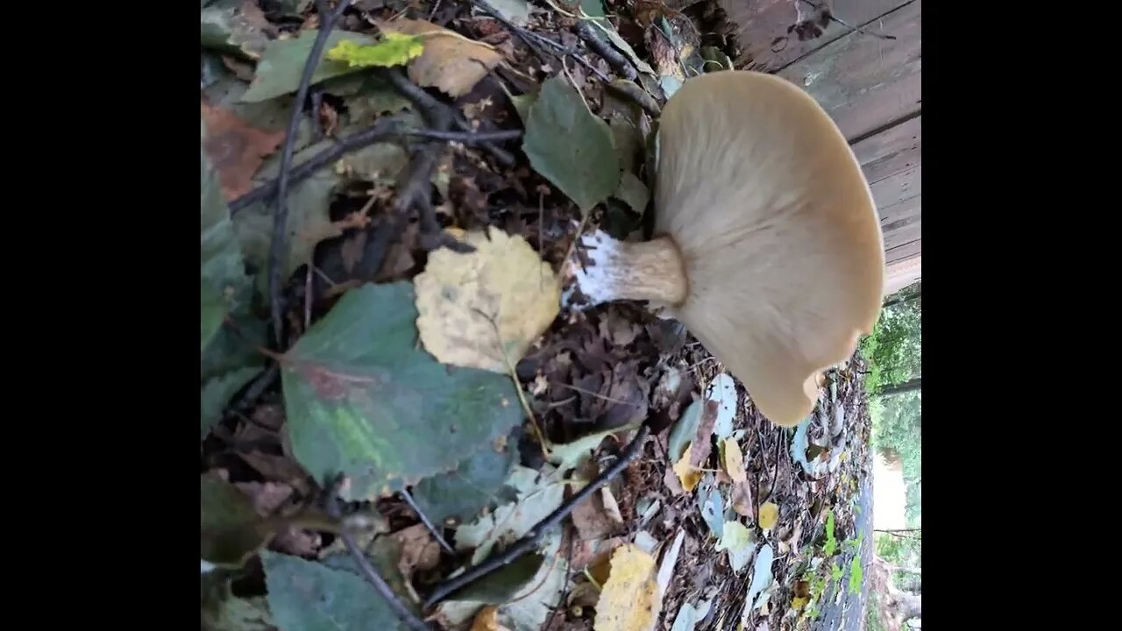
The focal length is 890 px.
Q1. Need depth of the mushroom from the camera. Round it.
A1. 33 centimeters

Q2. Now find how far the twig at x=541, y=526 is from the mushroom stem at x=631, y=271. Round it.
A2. 10 centimeters

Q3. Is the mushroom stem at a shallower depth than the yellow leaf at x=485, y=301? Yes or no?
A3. no

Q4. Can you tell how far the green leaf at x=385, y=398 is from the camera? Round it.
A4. 27 centimeters

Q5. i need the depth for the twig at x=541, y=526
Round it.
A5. 33 centimeters

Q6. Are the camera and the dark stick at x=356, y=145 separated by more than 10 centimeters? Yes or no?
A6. yes

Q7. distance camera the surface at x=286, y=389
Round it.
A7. 26 centimeters

